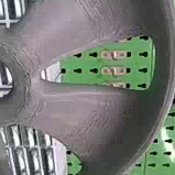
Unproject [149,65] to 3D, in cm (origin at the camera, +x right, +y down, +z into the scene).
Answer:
(18.7, -6.7, 71.6)

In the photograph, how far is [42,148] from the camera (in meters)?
0.66

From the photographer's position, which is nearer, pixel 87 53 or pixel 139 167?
pixel 87 53

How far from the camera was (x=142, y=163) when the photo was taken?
2.755 ft

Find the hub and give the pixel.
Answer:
[22,68]

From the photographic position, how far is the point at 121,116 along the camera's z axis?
0.23 meters

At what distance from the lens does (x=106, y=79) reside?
73.9cm

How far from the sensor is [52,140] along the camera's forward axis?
0.65 metres

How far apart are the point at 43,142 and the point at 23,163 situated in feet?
0.31

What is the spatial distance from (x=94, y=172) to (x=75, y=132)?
44 millimetres

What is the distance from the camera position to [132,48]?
2.303 ft

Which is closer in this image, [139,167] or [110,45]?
[110,45]

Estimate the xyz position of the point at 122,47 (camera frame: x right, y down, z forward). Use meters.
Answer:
(0.105, -0.118, 0.703)

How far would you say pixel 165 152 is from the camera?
2.677 ft

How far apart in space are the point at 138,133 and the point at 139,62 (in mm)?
521

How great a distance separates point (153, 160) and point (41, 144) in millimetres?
411

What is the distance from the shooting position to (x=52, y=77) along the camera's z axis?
24.86 inches
